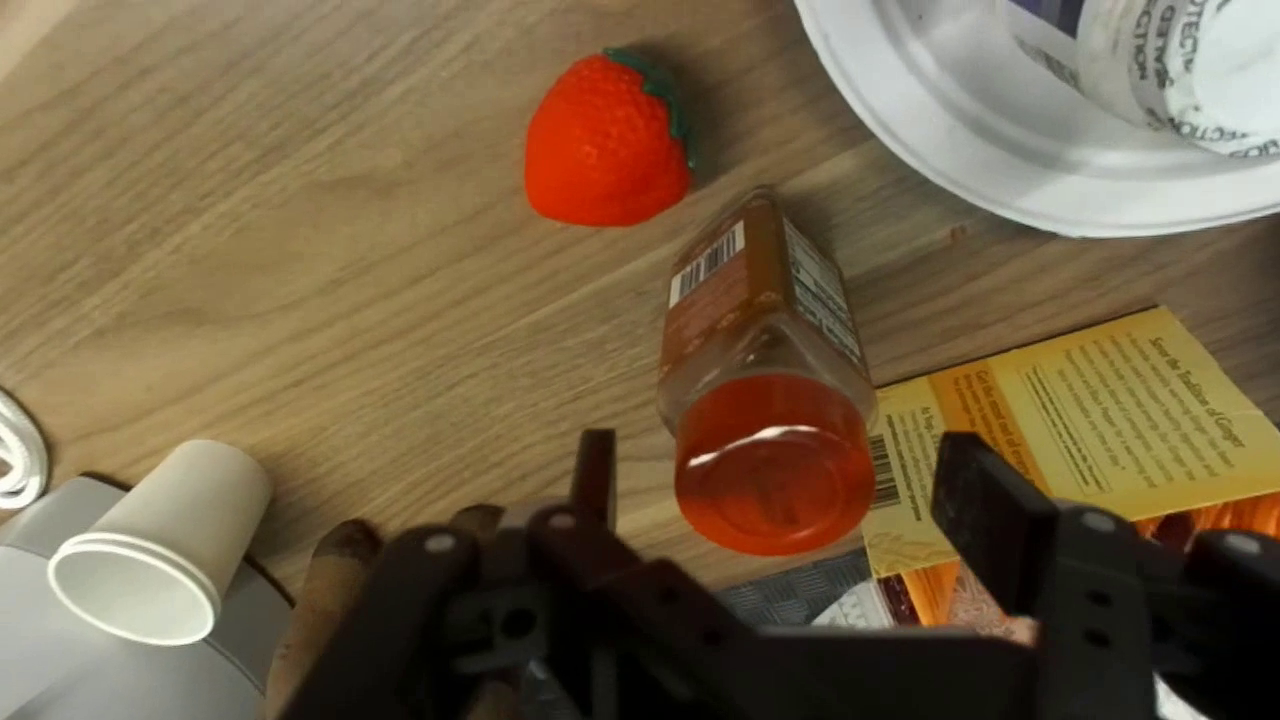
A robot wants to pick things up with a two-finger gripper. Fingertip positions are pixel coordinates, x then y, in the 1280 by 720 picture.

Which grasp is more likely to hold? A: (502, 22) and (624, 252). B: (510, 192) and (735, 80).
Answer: B

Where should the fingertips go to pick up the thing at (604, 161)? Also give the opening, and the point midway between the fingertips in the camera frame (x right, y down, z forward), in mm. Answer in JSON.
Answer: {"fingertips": [[515, 195], [723, 58]], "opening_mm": 74, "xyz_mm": [-9, -68, 213]}

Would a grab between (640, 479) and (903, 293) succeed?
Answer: Yes

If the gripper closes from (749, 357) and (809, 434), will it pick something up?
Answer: No

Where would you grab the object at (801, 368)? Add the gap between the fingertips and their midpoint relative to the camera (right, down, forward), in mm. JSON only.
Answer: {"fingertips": [[603, 405], [940, 395]], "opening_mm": 83, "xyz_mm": [30, 9, 182]}

